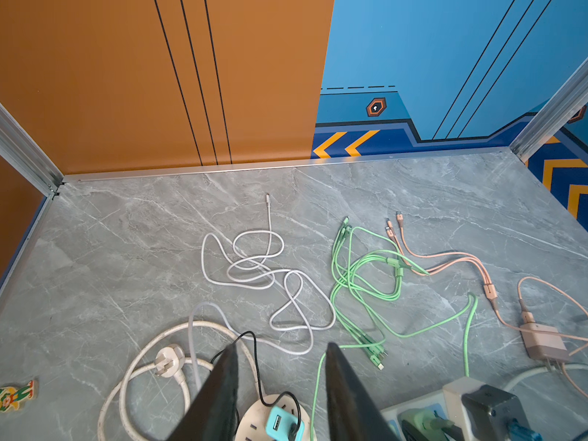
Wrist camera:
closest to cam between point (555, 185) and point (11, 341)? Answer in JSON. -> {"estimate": "point (11, 341)"}
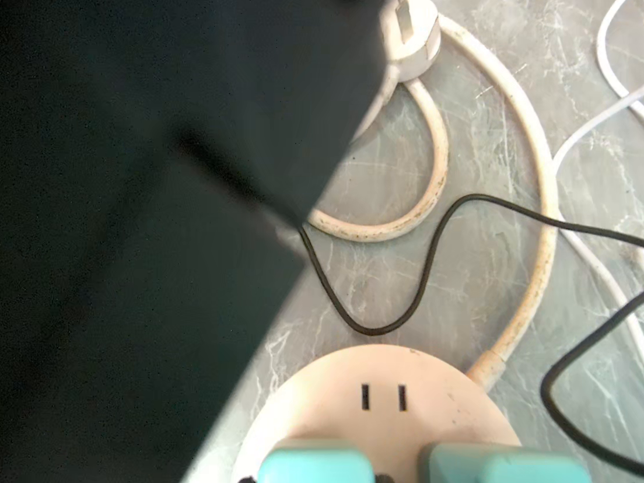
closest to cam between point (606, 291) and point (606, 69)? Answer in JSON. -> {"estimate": "point (606, 291)"}
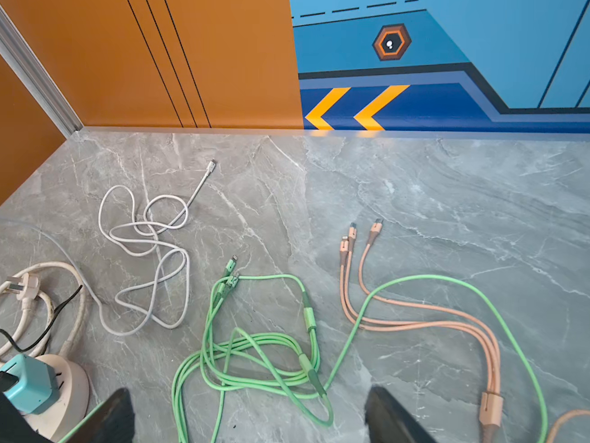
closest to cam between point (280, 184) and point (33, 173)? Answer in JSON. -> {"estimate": "point (280, 184)"}
